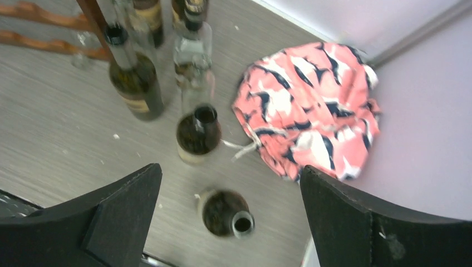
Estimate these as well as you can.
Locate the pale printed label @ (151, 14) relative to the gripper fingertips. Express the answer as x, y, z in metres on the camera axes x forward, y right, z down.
(0.324, -0.158, -0.260)

